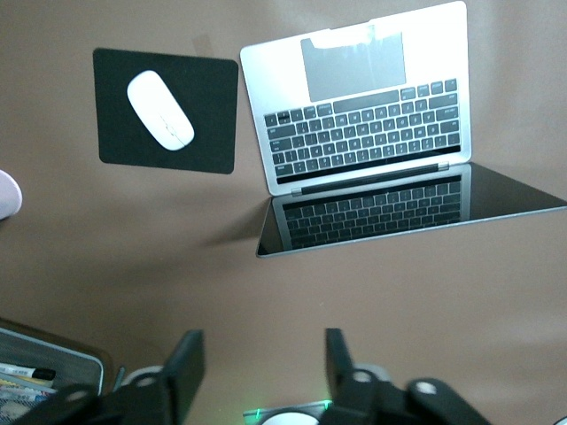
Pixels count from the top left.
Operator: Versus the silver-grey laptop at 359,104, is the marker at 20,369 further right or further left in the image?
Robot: left
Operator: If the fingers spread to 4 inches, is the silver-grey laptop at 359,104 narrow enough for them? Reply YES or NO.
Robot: NO
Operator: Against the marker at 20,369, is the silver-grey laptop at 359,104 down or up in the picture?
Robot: up
